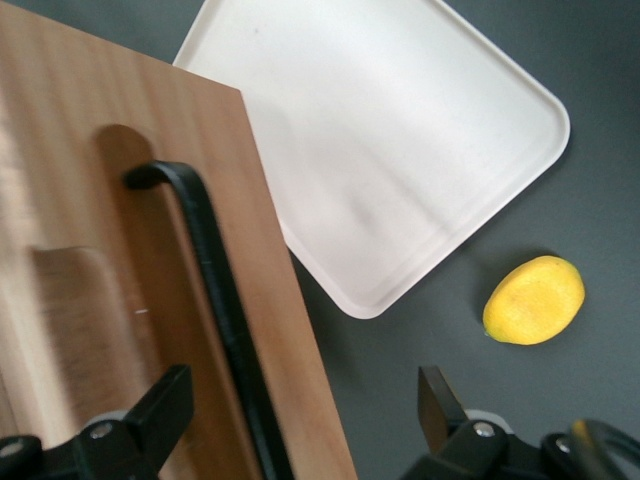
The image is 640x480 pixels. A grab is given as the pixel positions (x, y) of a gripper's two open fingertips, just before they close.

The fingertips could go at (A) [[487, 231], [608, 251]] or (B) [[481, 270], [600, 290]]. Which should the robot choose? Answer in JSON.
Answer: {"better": "B", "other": "slips"}

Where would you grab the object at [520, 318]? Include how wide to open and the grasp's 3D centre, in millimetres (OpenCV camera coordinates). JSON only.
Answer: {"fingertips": [[493, 269], [568, 329]], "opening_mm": 75, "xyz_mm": [175, 50, 326]}

